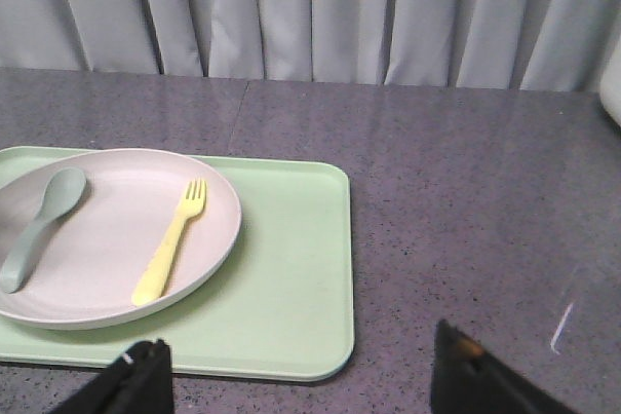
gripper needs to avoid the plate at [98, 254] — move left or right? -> Right
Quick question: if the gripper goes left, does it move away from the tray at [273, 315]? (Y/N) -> N
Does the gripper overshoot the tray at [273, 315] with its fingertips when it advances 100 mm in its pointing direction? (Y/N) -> N
